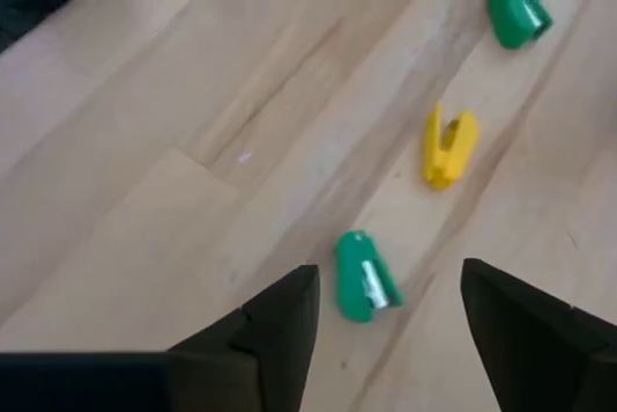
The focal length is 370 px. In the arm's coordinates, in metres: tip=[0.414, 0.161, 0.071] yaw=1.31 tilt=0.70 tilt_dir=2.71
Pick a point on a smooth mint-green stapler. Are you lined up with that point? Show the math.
Smooth mint-green stapler: pixel (369, 293)
Going straight down, the gripper lands at: (360, 295)
Gap right in the image ≈ 0.004 m
Gap up in the image ≈ 0.000 m
Image right, in the arm's axes = (cos(yaw), sin(yaw)) = (cos(1.31), sin(1.31)) = (0.258, 0.966)
Image up, in the arm's axes = (-sin(yaw), cos(yaw)) = (-0.966, 0.258)
Move = gap right × image right + gap up × image up = 0.004 × (0.258, 0.966) + 0.000 × (-0.966, 0.258) = (0.001, 0.004) m
Target = tip + move = (0.414, 0.161) + (0.001, 0.004) = (0.415, 0.165) m
Length of the move = √(0.001² + 0.004²) = 0.004 m
Lined up (within 0.02 m)? 0.004 < 0.02, so yes
